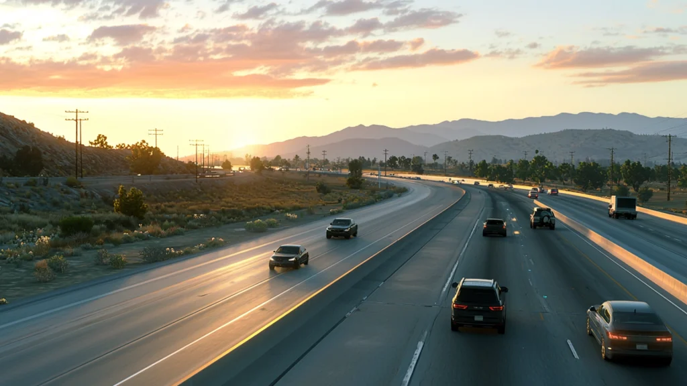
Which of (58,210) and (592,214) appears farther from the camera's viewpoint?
(592,214)

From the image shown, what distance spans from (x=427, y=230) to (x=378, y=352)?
124 feet

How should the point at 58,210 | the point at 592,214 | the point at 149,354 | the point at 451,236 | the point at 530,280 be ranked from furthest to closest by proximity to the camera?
the point at 592,214
the point at 58,210
the point at 451,236
the point at 530,280
the point at 149,354

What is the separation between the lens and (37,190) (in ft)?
220

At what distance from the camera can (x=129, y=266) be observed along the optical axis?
33.8 meters

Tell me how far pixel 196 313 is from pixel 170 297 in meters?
3.51

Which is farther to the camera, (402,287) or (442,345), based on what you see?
(402,287)

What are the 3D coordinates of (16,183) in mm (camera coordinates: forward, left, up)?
(67312, 39755, 1101)

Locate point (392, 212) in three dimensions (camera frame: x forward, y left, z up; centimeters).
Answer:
(7831, -697, -270)

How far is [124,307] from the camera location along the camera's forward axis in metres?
23.0

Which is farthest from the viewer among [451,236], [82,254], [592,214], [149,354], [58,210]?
[592,214]

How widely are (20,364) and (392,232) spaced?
3921 centimetres

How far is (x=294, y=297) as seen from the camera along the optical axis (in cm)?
2442

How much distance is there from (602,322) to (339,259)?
68.2 feet

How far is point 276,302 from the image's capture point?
77.5ft

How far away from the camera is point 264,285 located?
27.8m

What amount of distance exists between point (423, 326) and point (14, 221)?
44470 millimetres

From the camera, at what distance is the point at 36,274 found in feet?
93.7

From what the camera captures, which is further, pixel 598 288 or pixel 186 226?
pixel 186 226

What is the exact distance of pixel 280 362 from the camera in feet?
51.6

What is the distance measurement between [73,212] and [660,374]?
2462 inches

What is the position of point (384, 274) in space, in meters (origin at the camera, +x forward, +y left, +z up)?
(30.62, -2.28, -4.51)

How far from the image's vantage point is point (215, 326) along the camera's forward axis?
65.6 ft
